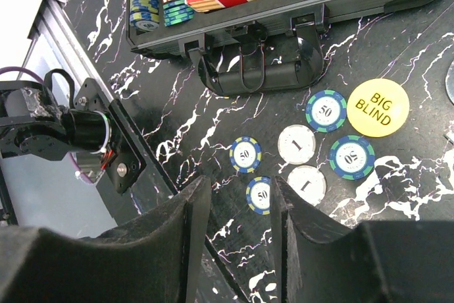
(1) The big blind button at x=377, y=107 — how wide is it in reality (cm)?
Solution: 5.0 centimeters.
